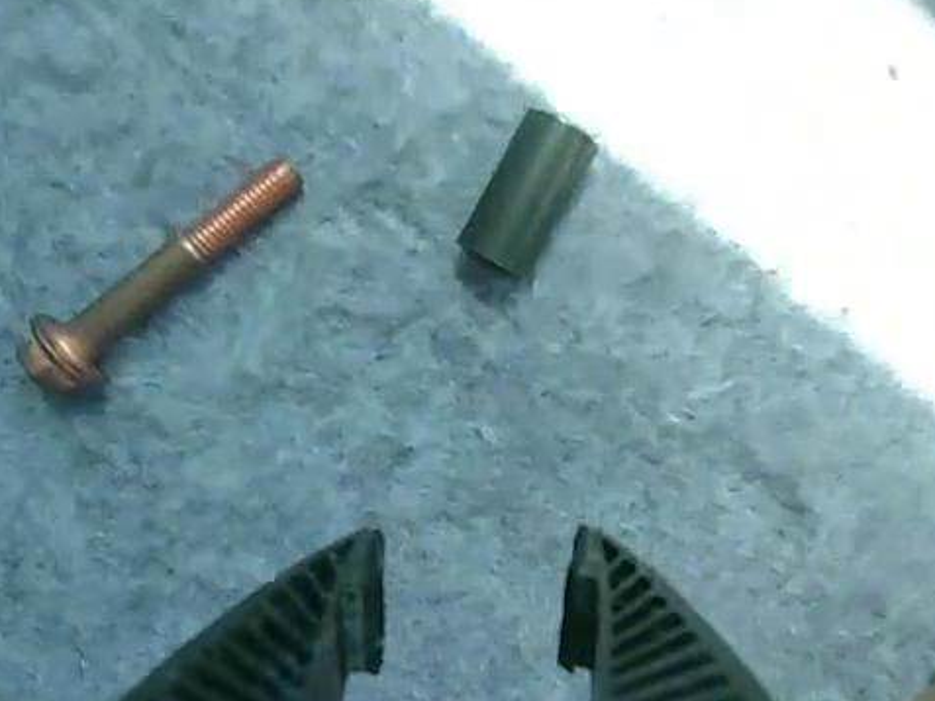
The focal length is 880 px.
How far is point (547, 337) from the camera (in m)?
0.207
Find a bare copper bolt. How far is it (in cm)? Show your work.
Pixel: (59, 355)
Opposite edges: (30, 373), (269, 216)
Span in pixels = √((269 − 30)² + (373 − 216)²) = 286 px
Physical span ≈ 6.3 cm
Depth = focal length × physical span ÷ span in pixels = 880 × 6.3 ÷ 286 = 19.4 cm
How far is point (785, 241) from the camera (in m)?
0.204
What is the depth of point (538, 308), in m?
0.206
